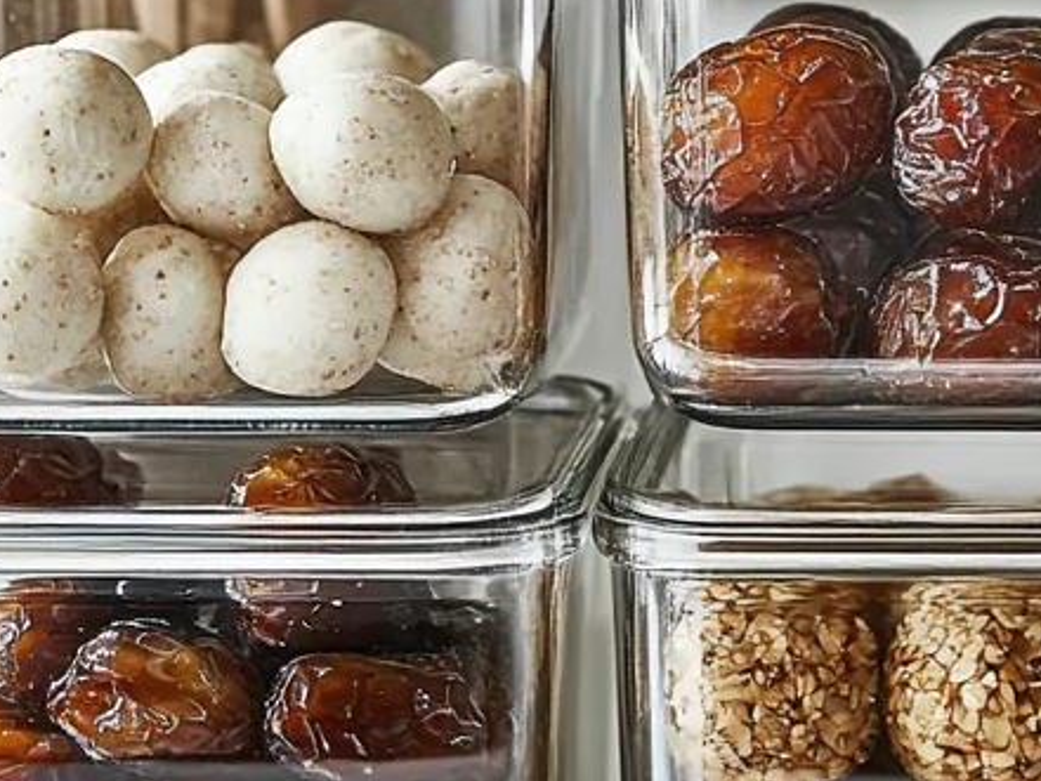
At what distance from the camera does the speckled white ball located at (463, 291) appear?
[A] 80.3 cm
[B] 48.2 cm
A

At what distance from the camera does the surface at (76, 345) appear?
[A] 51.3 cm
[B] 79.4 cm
B

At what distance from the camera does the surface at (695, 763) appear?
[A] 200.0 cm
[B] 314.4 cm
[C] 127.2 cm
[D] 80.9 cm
D

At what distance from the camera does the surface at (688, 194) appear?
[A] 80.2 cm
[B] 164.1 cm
A

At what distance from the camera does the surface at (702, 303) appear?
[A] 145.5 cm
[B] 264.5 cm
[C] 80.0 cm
C

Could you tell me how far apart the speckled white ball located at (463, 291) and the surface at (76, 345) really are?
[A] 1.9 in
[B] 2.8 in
B

